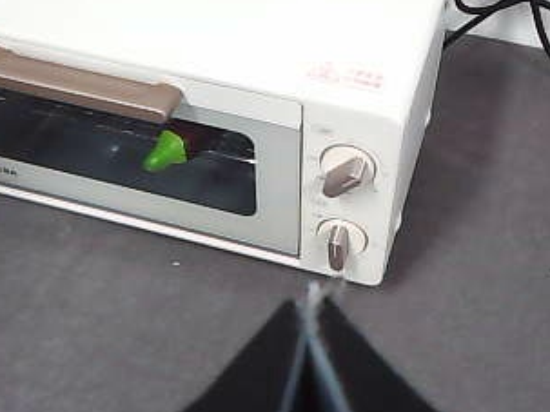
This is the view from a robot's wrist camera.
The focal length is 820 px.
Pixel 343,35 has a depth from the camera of 532 millimeters.
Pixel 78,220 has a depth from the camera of 689 millimeters.
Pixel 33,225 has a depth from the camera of 686 millimeters.
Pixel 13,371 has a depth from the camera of 601 millimeters.
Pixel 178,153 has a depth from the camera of 575 millimeters.
